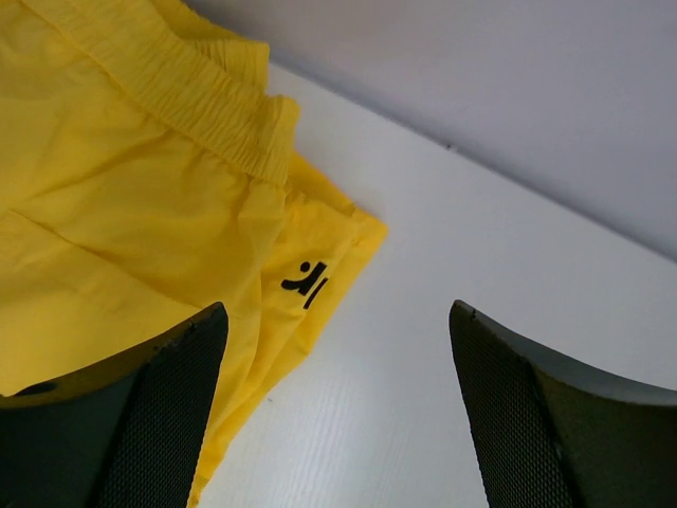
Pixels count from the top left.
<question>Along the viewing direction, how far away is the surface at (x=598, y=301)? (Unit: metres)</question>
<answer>about 0.398 m</answer>
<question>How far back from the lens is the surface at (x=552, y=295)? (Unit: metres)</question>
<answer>about 0.378 m</answer>
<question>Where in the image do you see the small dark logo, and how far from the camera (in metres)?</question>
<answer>(x=304, y=282), 0.271 m</answer>
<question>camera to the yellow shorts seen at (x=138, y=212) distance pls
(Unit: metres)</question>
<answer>about 0.226 m</answer>
